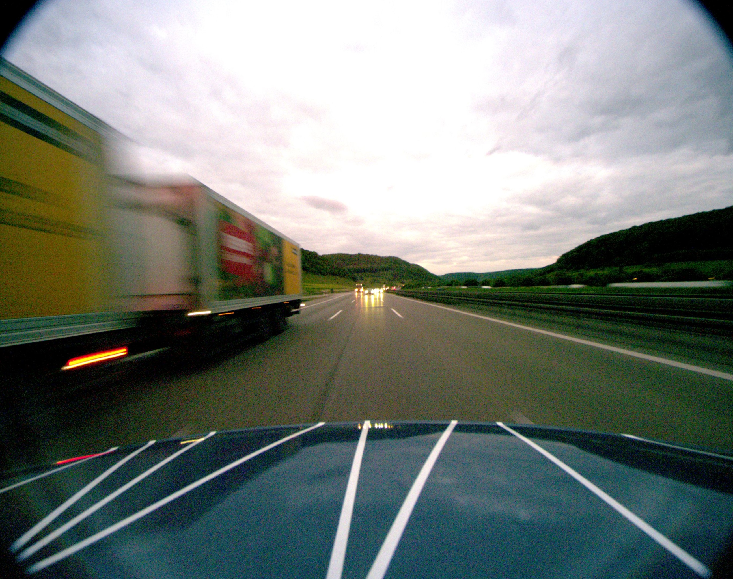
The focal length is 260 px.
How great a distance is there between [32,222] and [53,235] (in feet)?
0.62

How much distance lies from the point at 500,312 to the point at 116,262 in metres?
15.7

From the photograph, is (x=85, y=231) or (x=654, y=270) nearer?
(x=85, y=231)

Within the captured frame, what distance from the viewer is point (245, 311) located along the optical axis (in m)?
6.66

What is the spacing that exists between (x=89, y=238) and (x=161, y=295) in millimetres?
2303

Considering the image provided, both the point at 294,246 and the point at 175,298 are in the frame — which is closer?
the point at 175,298

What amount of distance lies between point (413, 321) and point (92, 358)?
1087 cm

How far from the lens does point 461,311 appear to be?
1591 cm

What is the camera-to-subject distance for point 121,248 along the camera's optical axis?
333cm

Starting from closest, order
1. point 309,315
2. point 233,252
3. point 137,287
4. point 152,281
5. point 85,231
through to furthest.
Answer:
point 85,231 < point 137,287 < point 152,281 < point 233,252 < point 309,315

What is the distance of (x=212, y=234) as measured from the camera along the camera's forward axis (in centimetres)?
532

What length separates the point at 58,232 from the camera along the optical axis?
268cm

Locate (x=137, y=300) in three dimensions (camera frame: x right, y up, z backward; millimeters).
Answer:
(-3176, -110, -3539)

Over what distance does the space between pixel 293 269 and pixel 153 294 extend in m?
6.21

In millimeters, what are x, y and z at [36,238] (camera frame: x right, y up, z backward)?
(-3233, 523, -2514)

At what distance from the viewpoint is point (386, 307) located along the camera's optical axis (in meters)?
20.9

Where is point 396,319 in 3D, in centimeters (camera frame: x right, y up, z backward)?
(143, -139, -1309)

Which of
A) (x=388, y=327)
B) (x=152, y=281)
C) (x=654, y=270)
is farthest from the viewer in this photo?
(x=654, y=270)

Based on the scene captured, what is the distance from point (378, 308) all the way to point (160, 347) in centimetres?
1595

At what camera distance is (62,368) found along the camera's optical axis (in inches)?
148

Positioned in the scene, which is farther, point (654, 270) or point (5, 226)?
point (654, 270)

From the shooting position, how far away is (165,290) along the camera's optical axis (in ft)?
16.5

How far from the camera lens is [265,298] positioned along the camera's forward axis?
314 inches
